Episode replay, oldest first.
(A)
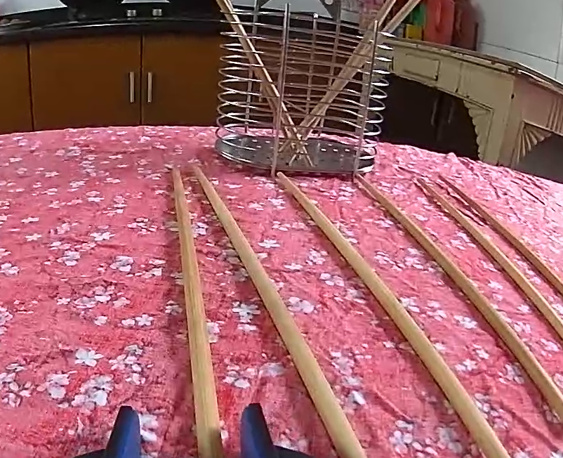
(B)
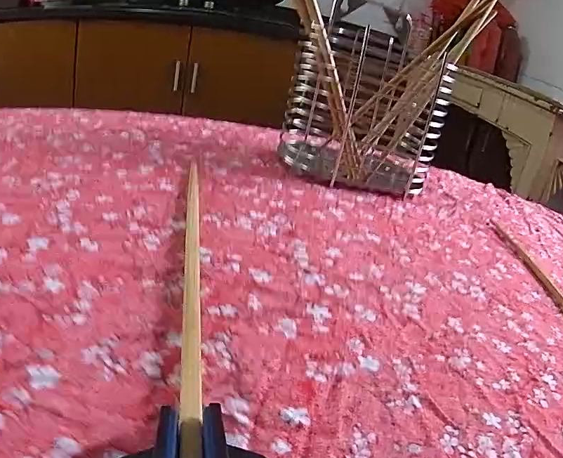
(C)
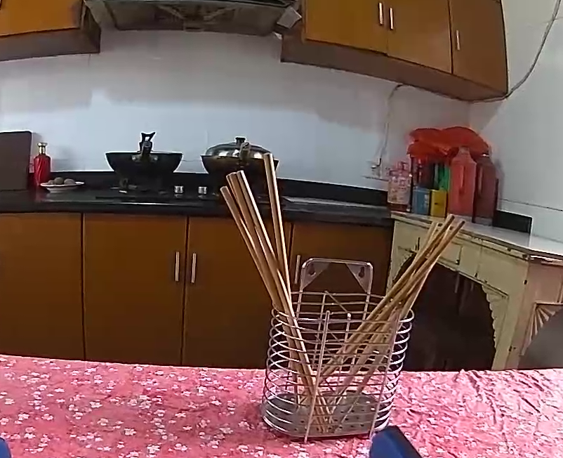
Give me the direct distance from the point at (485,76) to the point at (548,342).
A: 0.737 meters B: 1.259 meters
B
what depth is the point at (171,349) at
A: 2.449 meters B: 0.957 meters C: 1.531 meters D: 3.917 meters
C
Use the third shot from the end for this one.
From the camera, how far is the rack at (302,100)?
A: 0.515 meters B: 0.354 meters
B
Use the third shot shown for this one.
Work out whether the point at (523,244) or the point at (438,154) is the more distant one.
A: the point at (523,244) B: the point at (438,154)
B
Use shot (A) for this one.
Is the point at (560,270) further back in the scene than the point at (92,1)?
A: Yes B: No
B
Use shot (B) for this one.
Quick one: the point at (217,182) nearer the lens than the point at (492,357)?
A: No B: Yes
A
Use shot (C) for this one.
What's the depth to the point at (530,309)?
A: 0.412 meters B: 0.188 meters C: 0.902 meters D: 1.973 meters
C
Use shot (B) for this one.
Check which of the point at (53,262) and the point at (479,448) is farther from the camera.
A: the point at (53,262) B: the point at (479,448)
A
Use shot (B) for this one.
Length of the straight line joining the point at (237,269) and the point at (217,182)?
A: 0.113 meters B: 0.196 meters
A
